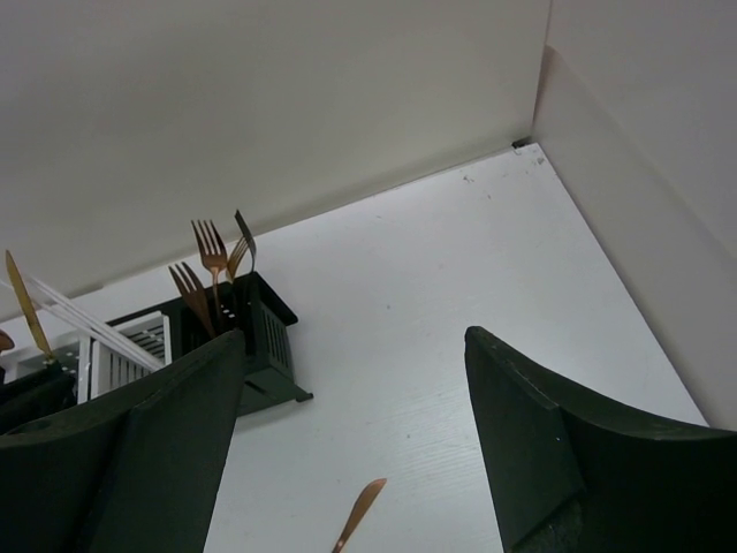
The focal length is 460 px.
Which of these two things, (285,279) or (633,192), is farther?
(285,279)

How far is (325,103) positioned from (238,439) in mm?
393

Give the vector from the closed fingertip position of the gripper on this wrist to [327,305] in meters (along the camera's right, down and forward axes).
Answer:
(-0.049, 0.014, 0.426)

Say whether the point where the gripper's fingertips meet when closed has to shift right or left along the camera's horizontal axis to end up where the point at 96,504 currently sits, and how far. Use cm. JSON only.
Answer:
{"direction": "left", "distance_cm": 3.7}

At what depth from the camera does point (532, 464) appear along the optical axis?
88 mm

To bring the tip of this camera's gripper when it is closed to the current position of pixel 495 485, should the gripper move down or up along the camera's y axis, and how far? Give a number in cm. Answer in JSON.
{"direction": "down", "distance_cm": 3.3}

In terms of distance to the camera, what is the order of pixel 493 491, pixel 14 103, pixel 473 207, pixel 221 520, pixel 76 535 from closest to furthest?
pixel 76 535 < pixel 493 491 < pixel 14 103 < pixel 221 520 < pixel 473 207

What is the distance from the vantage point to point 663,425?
2.72 inches

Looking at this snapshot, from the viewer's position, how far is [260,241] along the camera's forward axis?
643 millimetres

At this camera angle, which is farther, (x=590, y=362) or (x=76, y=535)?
(x=590, y=362)

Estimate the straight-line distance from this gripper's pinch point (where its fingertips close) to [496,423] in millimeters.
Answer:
54

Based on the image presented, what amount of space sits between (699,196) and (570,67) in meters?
0.211

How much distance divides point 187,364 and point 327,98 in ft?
1.476

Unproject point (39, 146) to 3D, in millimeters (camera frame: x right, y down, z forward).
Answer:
(-336, -135, 456)

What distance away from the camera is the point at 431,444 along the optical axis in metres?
0.476

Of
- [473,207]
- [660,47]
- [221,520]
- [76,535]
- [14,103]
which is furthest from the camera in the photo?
[473,207]

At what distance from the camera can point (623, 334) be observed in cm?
48.7

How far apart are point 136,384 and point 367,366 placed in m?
0.440

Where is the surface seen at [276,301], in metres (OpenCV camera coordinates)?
(-0.106, 0.024, 0.513)

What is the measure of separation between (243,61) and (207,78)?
0.130 feet

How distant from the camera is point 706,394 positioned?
43.7 centimetres

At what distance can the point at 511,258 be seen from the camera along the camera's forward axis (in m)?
0.554

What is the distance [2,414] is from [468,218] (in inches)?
20.54

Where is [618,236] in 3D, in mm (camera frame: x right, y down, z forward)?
(277, -48, 505)

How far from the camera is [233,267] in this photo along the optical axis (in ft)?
1.434

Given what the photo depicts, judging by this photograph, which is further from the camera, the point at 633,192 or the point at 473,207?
the point at 473,207

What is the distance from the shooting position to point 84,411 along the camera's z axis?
0.273 feet
